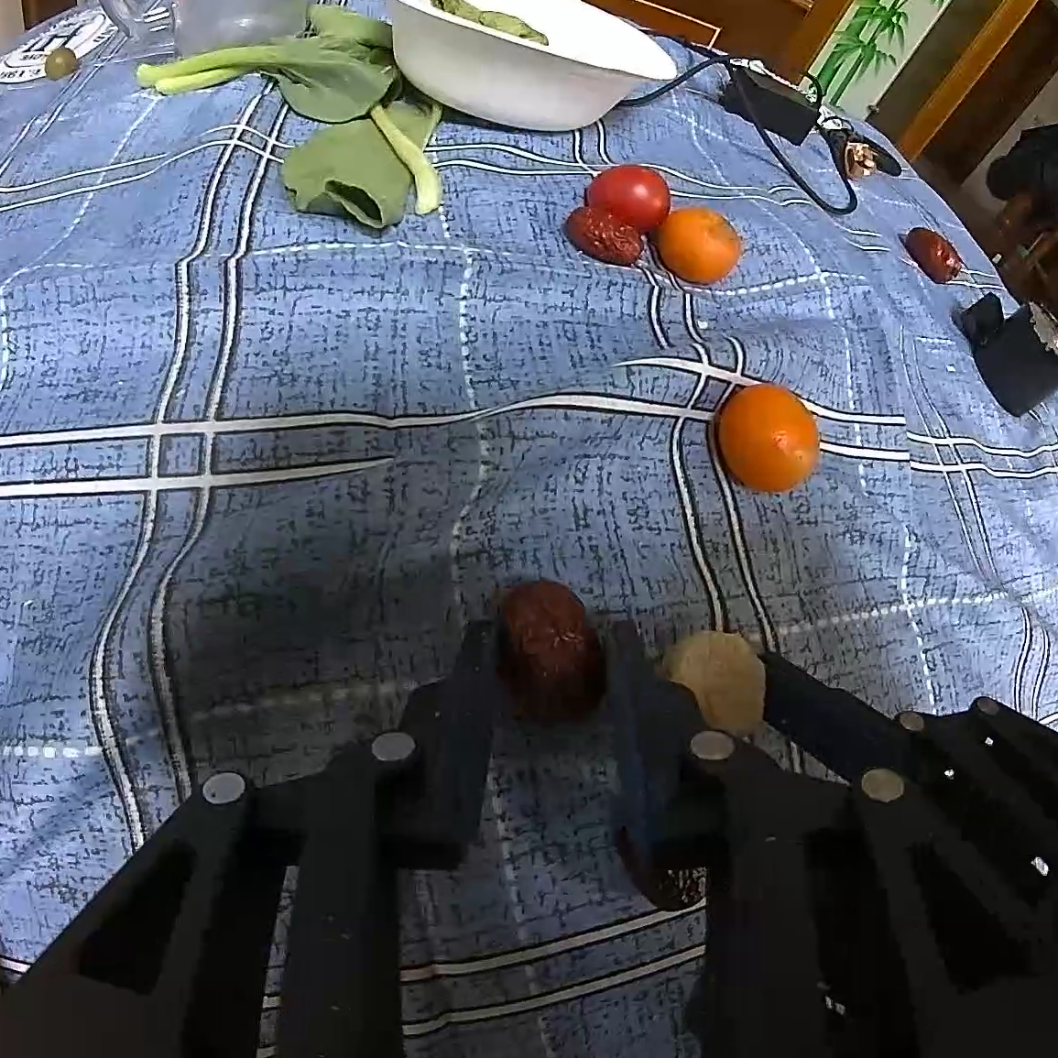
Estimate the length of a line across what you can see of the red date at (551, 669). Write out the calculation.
Physical size ≈ 3.2 cm
Endpoints: (547, 579), (554, 722)
Size in the image = √((554 − 547)² + (722 − 579)²) = 143 px
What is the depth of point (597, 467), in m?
0.154
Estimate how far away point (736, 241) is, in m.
0.200
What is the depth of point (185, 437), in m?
0.123
